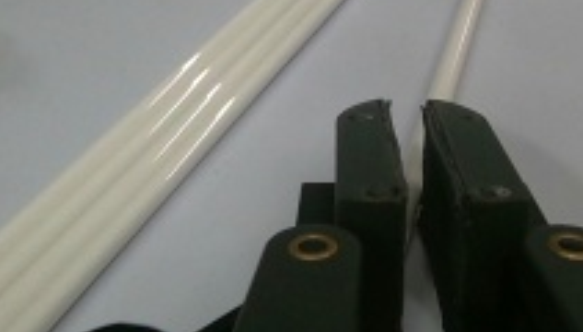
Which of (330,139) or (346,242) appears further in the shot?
(330,139)

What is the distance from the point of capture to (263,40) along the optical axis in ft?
0.450

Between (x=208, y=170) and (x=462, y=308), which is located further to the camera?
(x=208, y=170)

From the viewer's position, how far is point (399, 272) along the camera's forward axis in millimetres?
77

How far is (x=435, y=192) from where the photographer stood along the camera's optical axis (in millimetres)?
85

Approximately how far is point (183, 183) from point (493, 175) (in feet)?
0.224

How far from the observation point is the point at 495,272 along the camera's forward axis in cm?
7.3

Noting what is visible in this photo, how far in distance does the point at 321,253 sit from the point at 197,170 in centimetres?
6.1

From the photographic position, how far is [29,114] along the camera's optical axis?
0.143 metres

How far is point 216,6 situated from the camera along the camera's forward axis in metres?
0.148

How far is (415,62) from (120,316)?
7.7 cm

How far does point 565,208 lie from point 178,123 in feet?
0.262

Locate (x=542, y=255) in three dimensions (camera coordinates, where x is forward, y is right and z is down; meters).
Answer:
(0.067, 0.029, 0.010)

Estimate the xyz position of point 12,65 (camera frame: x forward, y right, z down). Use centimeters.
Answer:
(15.3, -6.7, -2.5)

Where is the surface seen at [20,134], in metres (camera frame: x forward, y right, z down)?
(0.141, -0.060, -0.007)

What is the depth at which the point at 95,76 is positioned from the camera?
145mm

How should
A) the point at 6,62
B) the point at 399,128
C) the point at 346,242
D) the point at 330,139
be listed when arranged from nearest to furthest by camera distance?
the point at 346,242 → the point at 399,128 → the point at 330,139 → the point at 6,62

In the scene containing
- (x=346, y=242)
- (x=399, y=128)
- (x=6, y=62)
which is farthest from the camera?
(x=6, y=62)

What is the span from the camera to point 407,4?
5.34 inches

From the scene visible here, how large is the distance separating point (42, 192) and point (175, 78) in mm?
36

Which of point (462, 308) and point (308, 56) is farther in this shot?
point (308, 56)

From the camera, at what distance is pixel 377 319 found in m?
0.078

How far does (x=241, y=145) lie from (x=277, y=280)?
0.063 meters
